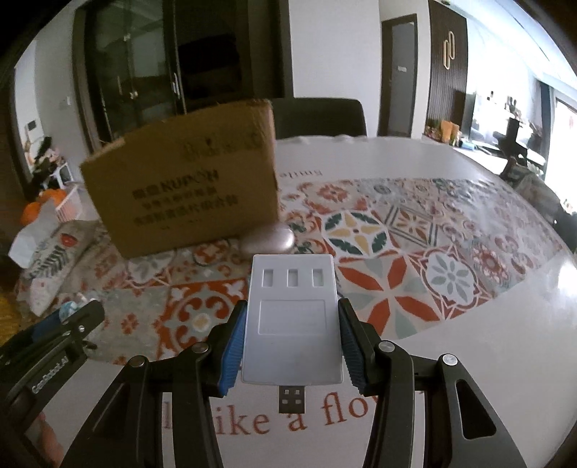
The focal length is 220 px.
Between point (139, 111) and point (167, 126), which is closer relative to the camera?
point (167, 126)

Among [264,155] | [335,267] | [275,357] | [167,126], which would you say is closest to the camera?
[275,357]

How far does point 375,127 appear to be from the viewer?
4.495ft

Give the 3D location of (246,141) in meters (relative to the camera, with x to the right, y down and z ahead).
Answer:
(-0.044, -0.103, 0.195)

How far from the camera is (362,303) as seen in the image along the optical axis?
0.198m

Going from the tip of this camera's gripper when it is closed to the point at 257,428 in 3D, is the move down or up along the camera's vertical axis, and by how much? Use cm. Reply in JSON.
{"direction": "down", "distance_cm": 9.6}

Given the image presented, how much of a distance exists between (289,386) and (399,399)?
0.054 meters

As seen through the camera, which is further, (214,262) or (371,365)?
(214,262)

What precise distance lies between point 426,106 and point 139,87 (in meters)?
2.870

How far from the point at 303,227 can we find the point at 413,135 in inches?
116.51

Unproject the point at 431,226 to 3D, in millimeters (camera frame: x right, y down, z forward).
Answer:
(203, -31, 277)

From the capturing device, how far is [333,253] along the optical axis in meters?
0.248

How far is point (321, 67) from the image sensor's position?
103.4cm

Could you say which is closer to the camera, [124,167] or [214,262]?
[124,167]

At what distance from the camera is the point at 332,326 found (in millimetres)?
101

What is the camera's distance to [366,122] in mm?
1333

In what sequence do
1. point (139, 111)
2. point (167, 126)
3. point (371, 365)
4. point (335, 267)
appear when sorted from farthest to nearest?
point (139, 111) → point (335, 267) → point (167, 126) → point (371, 365)

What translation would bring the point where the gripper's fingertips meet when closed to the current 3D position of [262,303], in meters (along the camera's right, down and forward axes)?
(-0.016, -0.009, -0.020)

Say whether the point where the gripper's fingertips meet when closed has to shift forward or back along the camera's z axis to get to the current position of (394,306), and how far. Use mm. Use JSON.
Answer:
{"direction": "forward", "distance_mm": 63}

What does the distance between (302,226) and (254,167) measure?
104 mm

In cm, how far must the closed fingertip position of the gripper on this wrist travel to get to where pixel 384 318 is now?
10.5

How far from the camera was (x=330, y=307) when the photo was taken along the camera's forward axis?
0.107 m

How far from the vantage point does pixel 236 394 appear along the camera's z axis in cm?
14.2

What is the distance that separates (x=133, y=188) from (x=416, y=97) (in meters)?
3.093

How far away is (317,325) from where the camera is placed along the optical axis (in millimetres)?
101

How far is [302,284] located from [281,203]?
231 millimetres

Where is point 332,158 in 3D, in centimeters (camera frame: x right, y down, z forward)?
(9.0, -19.9, 46.0)
